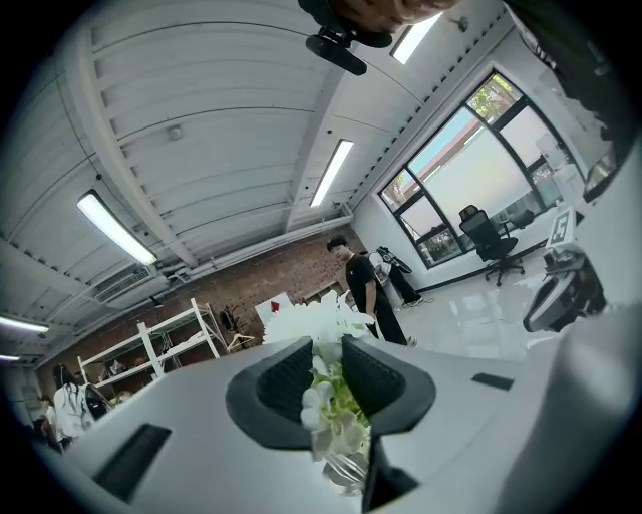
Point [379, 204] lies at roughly 3.25 m from the camera.
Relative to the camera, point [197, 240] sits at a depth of 2.01 m.
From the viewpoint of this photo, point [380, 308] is 1.35 m away.
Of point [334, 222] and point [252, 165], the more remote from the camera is point [334, 222].
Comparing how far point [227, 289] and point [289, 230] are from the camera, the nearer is point [227, 289].
